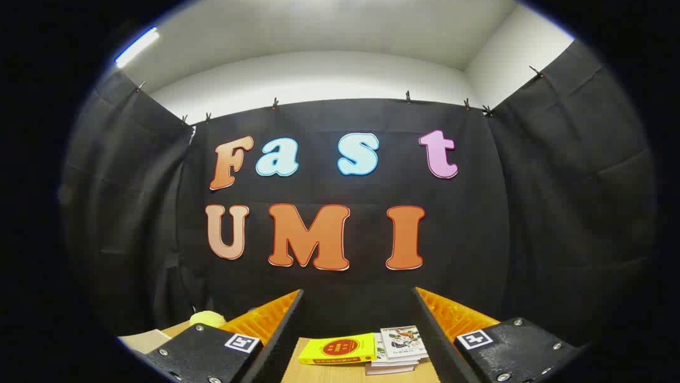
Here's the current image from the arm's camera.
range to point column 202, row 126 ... 1221 millimetres
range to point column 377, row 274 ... 761 millimetres
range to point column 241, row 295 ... 823 millimetres
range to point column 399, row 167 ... 890 millimetres
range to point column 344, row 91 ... 1421 millimetres
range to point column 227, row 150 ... 1083 millimetres
